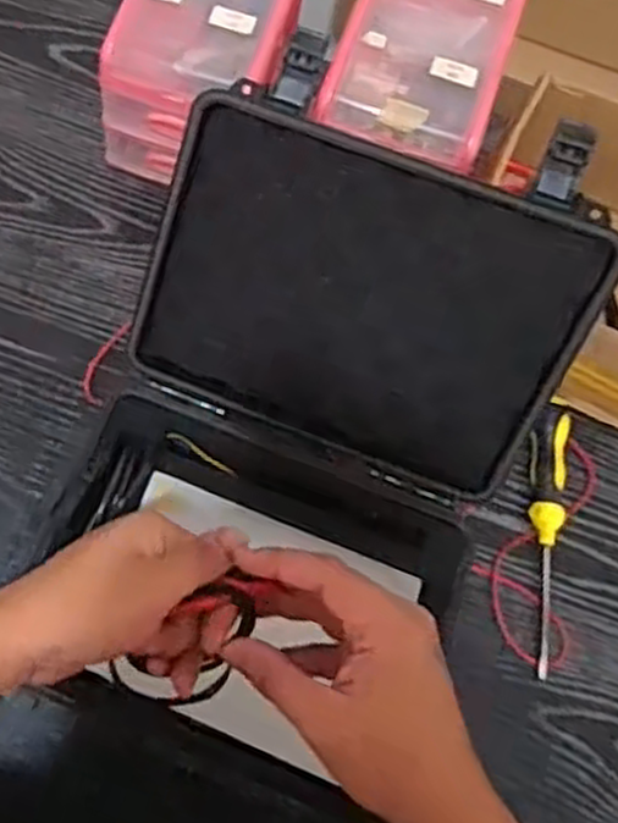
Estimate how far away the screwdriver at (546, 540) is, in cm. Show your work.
Opposite edges: (552, 411), (541, 681)
True size across the line of sight ≈ 20.9 cm
Apparent size = sqrt((552 - 541)^2 + (681 - 411)^2) = 270 px
Focal length ≈ 910 px
Distance = focal length * true size / apparent size = 910 * 20.9 / 270 = 70.4 cm
